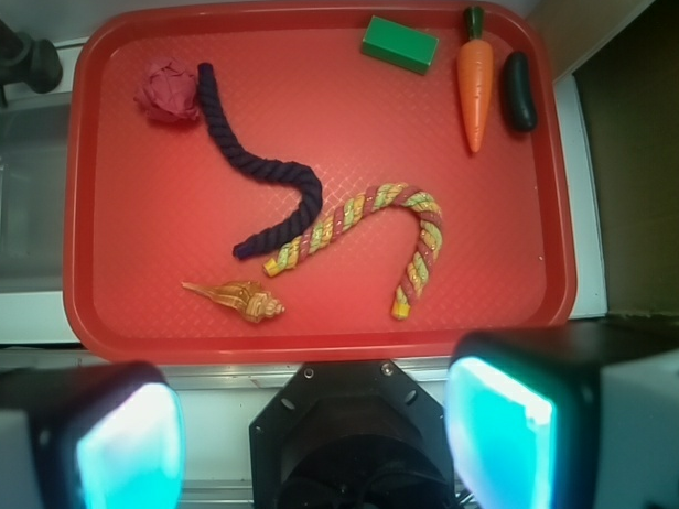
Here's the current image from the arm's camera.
does the spot at (302, 57) exceed 70 cm in distance from the camera
(yes/no)
Answer:
No
Give me the range from the camera to the spot at (410, 284). In centimetres, please.
Answer:
29.4 cm
Could you estimate how far the spot at (411, 316) is from the camera, in centimetres?
Answer:
29.8 cm
Depth to the spot at (222, 227), please. In centimetres, please.
Answer:
29.6 cm
What's the distance from my viewpoint to the spot at (359, 253), in centimetres?
Answer:
30.1 cm
Work out how far the spot at (340, 39) is from the camera's viewpoint. In centimetres, please.
Answer:
31.7 cm
For this image, determine the depth of the spot at (476, 253). In centimetres, please.
Answer:
30.7 cm
Could you tell me how far apart the spot at (359, 253) and the spot at (411, 316) really are, in centimetres?
Answer:
6.6 cm
